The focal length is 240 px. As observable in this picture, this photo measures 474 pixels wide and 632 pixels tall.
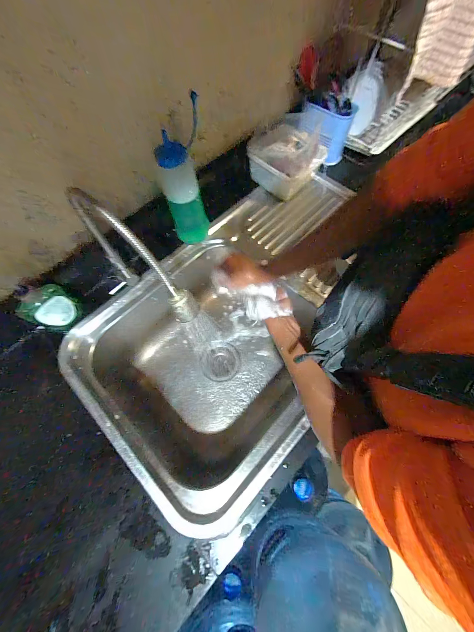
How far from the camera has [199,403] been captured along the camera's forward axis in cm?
65.5

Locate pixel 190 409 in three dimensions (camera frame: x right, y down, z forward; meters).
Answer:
(-0.125, 0.252, 0.645)

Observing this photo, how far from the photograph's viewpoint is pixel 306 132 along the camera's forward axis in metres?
0.66

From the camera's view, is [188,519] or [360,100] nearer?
[188,519]

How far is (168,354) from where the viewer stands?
702mm

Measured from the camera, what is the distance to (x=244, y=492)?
42.2 cm

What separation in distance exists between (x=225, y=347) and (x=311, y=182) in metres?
0.56

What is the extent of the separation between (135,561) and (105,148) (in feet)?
2.33

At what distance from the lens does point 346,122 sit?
658mm

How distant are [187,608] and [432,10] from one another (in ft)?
3.64

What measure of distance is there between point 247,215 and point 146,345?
0.47m

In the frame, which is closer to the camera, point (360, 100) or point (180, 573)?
point (180, 573)

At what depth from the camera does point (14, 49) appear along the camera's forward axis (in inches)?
11.27

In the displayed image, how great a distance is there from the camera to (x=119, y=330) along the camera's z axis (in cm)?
58.5

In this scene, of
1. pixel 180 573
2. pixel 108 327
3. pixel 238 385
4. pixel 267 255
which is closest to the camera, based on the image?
pixel 180 573

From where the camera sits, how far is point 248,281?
48.5 cm

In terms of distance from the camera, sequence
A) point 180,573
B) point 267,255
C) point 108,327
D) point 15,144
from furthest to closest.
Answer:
point 267,255 → point 108,327 → point 180,573 → point 15,144

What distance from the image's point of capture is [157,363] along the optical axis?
26.87 inches

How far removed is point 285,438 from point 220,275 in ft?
1.12

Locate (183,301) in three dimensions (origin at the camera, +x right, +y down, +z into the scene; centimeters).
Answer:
(-9.2, -2.5, 41.3)

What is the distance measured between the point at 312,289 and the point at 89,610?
679 mm

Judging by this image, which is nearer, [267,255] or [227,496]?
[227,496]

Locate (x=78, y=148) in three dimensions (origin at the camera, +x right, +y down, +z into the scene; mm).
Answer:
(-270, -285, 408)
